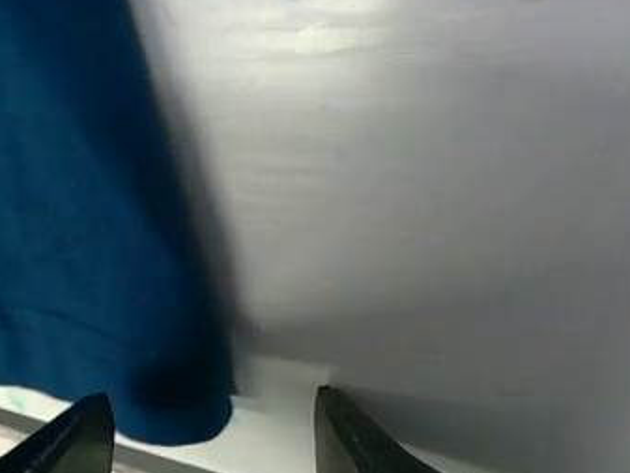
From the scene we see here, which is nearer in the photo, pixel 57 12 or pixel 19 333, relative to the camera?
pixel 57 12

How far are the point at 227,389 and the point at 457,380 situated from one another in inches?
2.07

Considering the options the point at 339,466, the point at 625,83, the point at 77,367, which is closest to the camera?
the point at 625,83

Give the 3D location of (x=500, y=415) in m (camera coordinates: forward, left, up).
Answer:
(0.127, -0.031, -0.031)

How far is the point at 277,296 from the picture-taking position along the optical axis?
0.135 m

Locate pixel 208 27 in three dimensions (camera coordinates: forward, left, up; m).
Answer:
(0.111, 0.016, 0.030)

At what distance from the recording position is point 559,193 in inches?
4.01

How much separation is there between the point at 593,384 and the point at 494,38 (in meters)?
0.055

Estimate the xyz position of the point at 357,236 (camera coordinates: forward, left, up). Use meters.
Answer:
(0.120, -0.007, 0.000)

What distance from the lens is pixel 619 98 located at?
0.303 ft

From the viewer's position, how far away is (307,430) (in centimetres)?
15.3

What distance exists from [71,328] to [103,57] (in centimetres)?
6.5

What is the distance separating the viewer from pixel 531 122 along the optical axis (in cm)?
9.8

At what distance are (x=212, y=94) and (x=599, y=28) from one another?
0.181 feet

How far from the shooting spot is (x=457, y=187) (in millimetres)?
108

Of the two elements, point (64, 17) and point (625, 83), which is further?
point (64, 17)

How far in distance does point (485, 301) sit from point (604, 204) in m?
0.024

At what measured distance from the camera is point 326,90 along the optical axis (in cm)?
10.8

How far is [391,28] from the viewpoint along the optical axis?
0.099m

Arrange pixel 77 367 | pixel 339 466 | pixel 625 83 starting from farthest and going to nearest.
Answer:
pixel 77 367 > pixel 339 466 > pixel 625 83

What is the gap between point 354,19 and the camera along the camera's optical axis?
0.101 m

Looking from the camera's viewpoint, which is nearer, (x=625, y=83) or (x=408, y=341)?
(x=625, y=83)

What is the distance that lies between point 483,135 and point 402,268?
26mm
